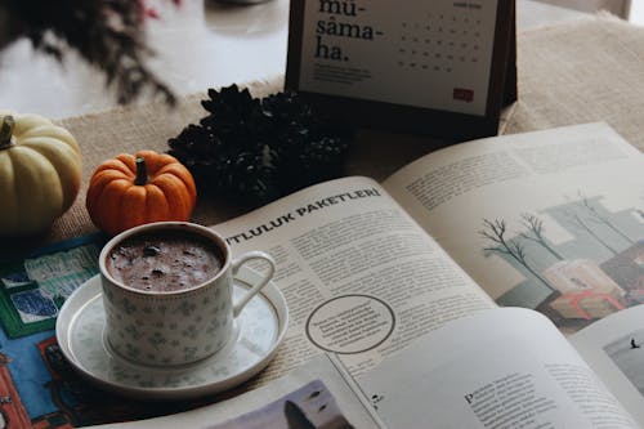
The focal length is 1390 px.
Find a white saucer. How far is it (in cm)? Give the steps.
Position in the image: (184, 378)
Opposite edges: (61, 349), (280, 342)
Apparent size = √((280 − 61)² + (349 − 342)²) = 219 px
Physical size ≈ 12.1 cm
Depth = focal length × physical size / apparent size = 1390 × 12.1 / 219 = 76.8 cm
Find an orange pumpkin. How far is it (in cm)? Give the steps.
Position in the image: (139, 191)
Opposite edges: (85, 201), (193, 182)
Apparent size = √((193 − 85)² + (201 − 182)²) = 110 px
Physical size ≈ 6.9 cm
Depth = focal length × physical size / apparent size = 1390 × 6.9 / 110 = 87.2 cm
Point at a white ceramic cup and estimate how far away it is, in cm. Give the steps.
Position in the image: (174, 309)
Opposite edges: (106, 331), (274, 267)
Apparent size = √((274 − 106)² + (331 − 267)²) = 180 px
Physical size ≈ 9.7 cm
Depth = focal length × physical size / apparent size = 1390 × 9.7 / 180 = 74.9 cm
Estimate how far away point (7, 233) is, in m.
0.86
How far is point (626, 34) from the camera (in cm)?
115.4
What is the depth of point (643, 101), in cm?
105.8
